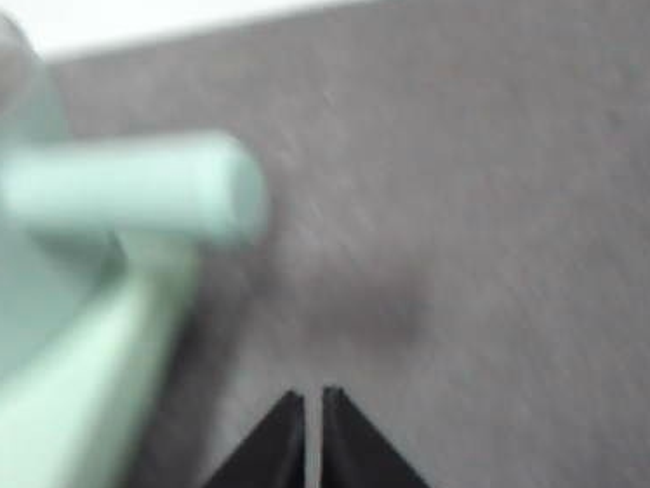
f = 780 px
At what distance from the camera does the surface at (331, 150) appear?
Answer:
about 48.1 centimetres
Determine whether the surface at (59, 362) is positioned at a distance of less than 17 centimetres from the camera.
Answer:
no
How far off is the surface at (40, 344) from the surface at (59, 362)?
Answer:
about 0.9 centimetres
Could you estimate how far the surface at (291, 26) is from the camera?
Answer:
about 68.7 centimetres
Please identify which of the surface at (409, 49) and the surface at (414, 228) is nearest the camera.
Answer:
the surface at (414, 228)
